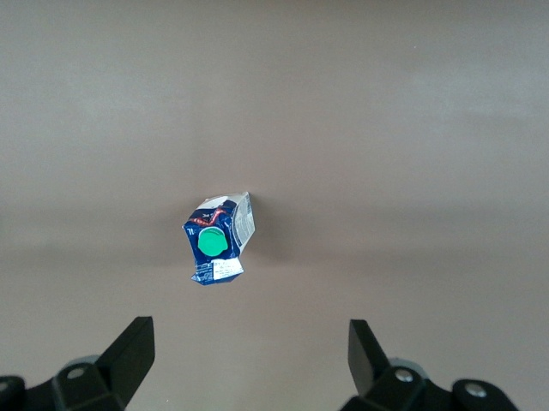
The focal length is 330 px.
Not the pixel distance, the real one: how far is the point at column 102, row 273 from the point at column 264, row 123?
Answer:
15.6 inches
i need the depth for the point at column 425, row 343
Answer:
24.7 inches
Need depth of the point at column 264, row 123 from the camera.
Answer:
21.5 inches
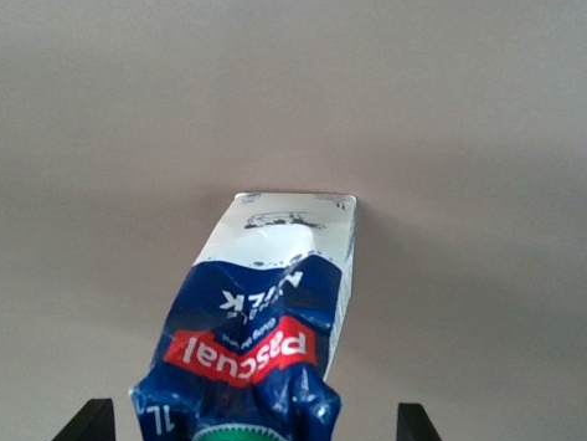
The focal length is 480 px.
Not the pixel distance, the real one: how far is the point at column 216, row 203 from the point at column 34, row 172?
Answer:
4.8 inches
i need the depth for the point at column 432, row 388
Answer:
13.2 inches
Need depth of the point at column 433, row 287 from the camera.
Answer:
12.2 inches
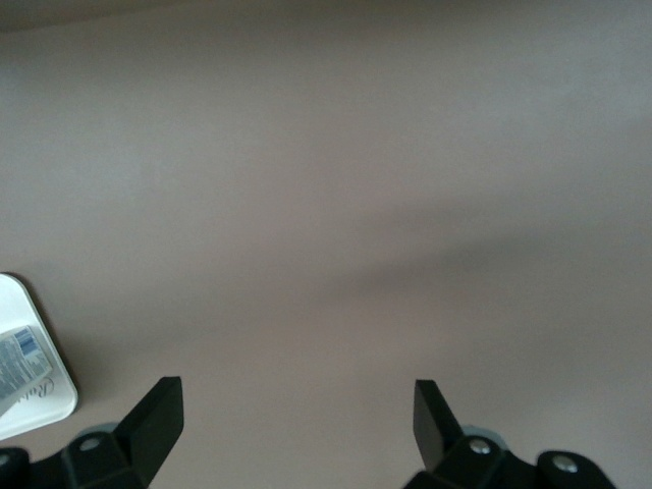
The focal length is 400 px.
Not the pixel distance, the real one: how far is the point at column 213, row 324 from the point at column 382, row 68?
Answer:
16.3 inches
i need the depth for the point at column 474, row 367
Answer:
23.3 inches
Need depth of the point at column 213, row 324 from the camera.
Answer:
21.7 inches
